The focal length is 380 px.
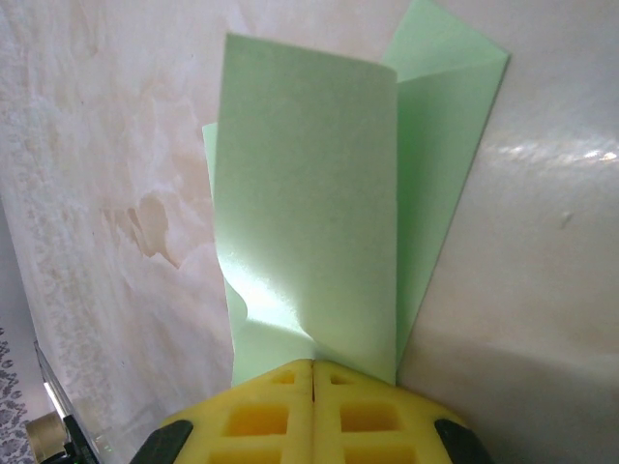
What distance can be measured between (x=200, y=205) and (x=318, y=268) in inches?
2.34

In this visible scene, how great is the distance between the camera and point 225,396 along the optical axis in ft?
0.236

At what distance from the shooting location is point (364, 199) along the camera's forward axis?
6.5 centimetres

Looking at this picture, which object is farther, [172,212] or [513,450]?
[172,212]

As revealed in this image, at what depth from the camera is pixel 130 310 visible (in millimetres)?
199

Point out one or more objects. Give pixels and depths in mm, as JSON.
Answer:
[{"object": "folded pale-green paper sheet", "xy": [309, 214], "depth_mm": 71}]

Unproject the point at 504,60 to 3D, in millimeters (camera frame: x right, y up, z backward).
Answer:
(26, 24, -50)

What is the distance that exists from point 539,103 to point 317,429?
0.189 feet

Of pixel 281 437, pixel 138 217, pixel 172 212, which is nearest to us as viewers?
pixel 281 437

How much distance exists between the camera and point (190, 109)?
0.364 ft

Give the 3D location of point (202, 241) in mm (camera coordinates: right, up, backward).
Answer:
(-35, -2, -123)

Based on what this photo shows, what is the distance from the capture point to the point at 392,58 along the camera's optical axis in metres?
0.062

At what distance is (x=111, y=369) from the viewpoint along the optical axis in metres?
0.262

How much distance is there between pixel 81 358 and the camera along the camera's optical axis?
0.344 meters

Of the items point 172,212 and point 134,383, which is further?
point 134,383

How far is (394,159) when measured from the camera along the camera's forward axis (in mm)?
61

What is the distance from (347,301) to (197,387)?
10.8cm

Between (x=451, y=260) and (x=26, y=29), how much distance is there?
0.283 metres
